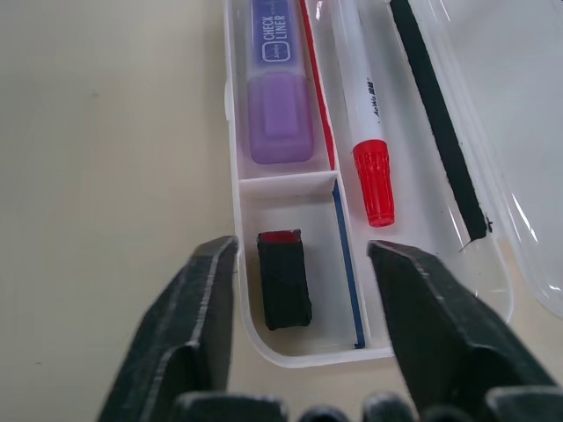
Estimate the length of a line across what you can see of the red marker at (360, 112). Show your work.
True size ≈ 1.2 cm
Opposite edges: (347, 115), (378, 110)
Apparent size = √((378 − 347)² + (115 − 110)²) = 31 px
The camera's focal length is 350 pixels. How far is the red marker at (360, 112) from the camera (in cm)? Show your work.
Depth = focal length × true size / apparent size = 350 × 1.2 / 31 = 13.5 cm
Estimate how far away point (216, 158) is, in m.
0.145
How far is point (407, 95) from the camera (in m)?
0.150
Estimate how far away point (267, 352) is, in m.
0.111
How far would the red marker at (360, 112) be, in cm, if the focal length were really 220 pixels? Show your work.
Depth = focal length × true size / apparent size = 220 × 1.2 / 31 = 8.5 cm
